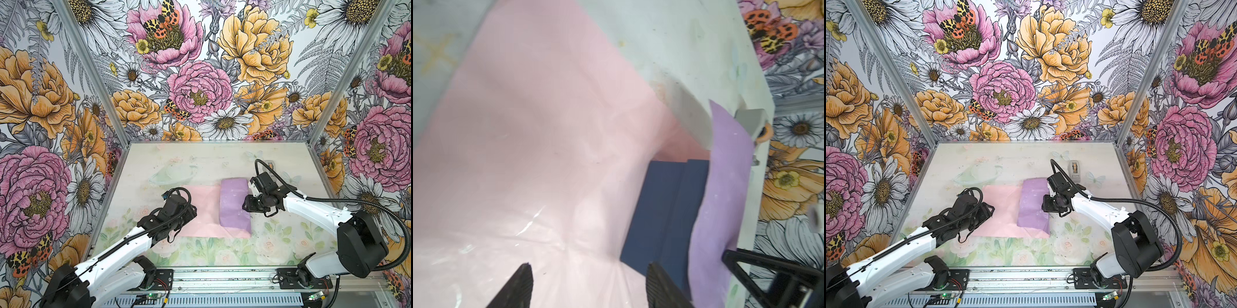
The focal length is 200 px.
Quick one: lateral offset from the jaws to the gift box @ (659,213)? Answer in a sentence. Answer: To be in line with the gift box @ (659,213), the fingertips should slide 77mm to the right.
